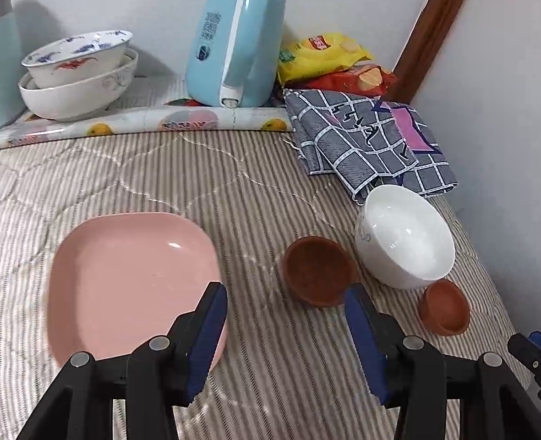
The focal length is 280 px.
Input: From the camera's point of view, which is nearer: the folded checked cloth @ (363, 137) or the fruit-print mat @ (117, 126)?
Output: It's the fruit-print mat.
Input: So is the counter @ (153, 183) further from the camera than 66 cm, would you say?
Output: No.
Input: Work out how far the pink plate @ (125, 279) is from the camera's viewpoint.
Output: About 21.2 cm.
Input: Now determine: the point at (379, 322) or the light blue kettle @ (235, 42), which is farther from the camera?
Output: The light blue kettle @ (235, 42) is more distant.
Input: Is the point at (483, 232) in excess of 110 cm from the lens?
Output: No.
